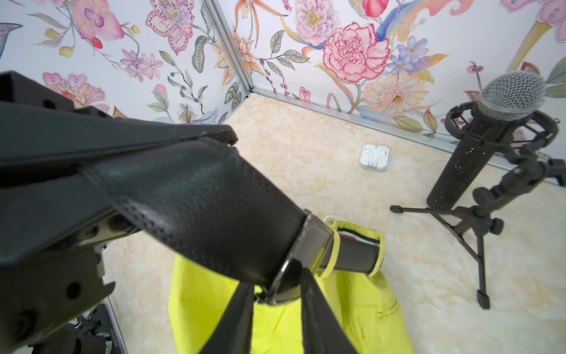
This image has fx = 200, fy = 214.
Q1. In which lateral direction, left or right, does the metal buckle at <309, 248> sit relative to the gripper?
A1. right

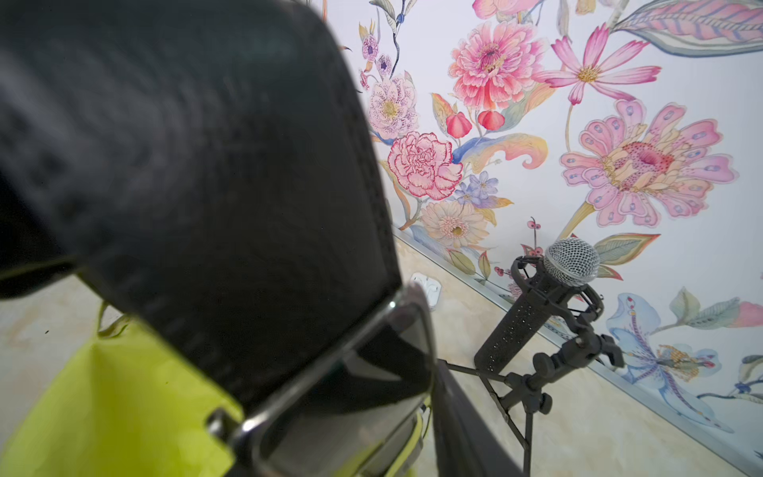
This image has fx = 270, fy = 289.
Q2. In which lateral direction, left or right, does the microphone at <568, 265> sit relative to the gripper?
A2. right

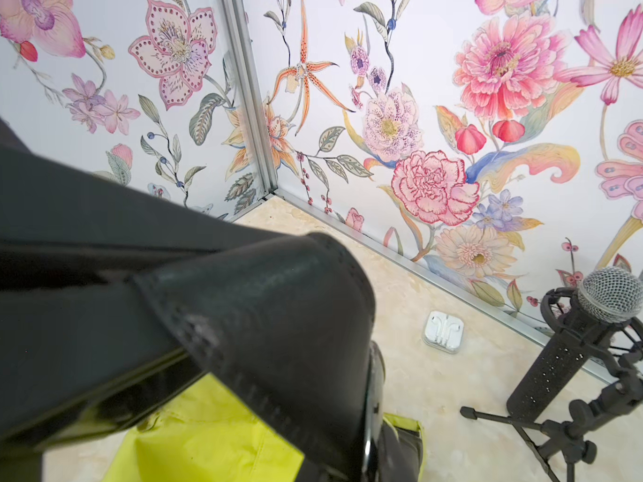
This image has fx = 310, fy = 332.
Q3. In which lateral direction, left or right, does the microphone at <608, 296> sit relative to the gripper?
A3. right

